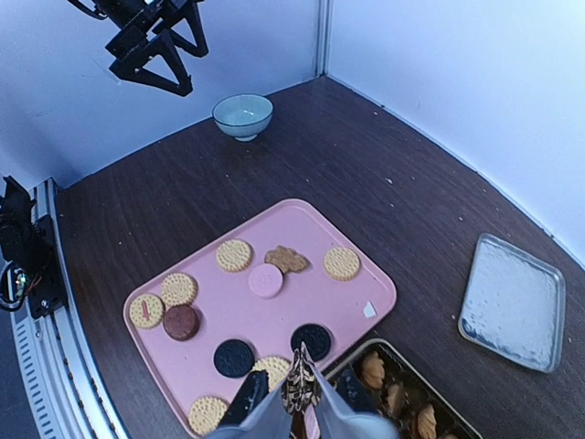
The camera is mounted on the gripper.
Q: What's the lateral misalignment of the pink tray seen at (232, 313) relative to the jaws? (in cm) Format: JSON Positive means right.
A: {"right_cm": -8.1}
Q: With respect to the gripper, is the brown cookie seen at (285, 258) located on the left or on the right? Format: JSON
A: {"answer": "left"}
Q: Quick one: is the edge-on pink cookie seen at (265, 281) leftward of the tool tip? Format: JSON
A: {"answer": true}
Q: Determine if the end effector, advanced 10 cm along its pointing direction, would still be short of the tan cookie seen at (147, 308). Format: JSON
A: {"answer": true}
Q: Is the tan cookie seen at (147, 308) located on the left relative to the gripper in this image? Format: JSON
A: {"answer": true}
